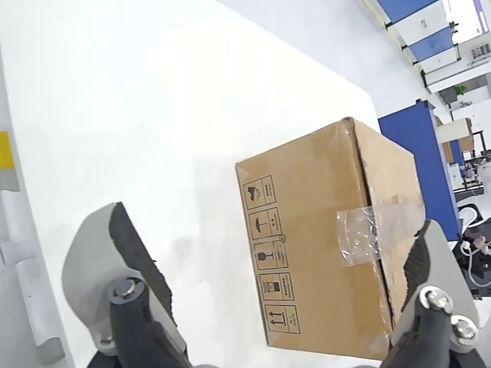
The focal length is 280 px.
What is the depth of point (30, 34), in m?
0.20
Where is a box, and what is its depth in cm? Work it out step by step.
Pixel: (319, 303)
Endpoints: (320, 130), (359, 357)
Span in the image = sqrt((359 - 320)**2 + (357 - 130)**2) = 230 px
True span ~ 23.1 cm
Distance = focal length * true span / span in the image = 280 * 23.1 / 230 = 28.1 cm
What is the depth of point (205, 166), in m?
0.32
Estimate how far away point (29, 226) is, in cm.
18.3
